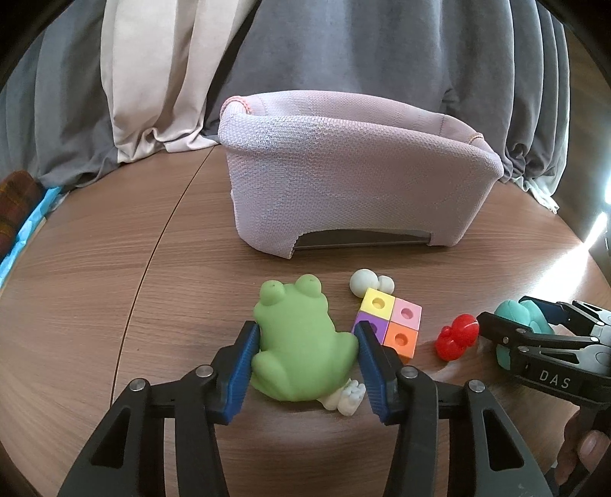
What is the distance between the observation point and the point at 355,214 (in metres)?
0.158

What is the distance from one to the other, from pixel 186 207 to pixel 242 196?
5.28 inches

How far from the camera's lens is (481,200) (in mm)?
157

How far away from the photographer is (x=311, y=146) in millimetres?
111

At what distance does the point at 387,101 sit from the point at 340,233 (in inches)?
6.80

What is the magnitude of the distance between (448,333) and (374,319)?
50mm

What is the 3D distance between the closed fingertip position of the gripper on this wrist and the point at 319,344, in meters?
0.034

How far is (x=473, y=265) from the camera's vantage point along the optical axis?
197 mm

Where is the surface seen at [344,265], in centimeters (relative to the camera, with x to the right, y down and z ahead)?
(3.1, 0.0, 18.7)

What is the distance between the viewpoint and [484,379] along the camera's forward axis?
4.60 inches

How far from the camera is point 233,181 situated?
143mm

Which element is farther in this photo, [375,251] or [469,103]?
[469,103]

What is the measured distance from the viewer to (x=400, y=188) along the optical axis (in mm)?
140

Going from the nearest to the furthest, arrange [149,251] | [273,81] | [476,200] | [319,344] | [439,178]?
1. [319,344]
2. [439,178]
3. [476,200]
4. [149,251]
5. [273,81]

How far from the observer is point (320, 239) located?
17.8cm

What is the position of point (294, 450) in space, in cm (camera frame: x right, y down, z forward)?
(-0.6, 9.6, 9.5)

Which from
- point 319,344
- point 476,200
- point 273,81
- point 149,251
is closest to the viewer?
point 319,344

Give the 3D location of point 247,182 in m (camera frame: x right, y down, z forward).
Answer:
(-0.035, -0.050, 0.135)

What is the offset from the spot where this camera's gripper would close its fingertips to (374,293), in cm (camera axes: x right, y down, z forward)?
(4.4, -1.7, 1.4)

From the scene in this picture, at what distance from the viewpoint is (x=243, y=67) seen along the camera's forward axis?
28.7 cm

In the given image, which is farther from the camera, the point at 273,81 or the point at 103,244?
the point at 273,81

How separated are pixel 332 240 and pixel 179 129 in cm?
41.1

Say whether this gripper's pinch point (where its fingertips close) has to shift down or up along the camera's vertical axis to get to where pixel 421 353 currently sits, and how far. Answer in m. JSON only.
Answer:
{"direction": "down", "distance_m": 0.023}

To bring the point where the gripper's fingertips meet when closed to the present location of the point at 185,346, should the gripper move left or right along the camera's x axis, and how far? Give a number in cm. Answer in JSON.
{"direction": "left", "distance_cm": 7.8}

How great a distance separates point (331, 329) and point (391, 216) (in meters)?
0.101

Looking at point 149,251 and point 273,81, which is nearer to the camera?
point 149,251

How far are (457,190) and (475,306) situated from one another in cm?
9.8
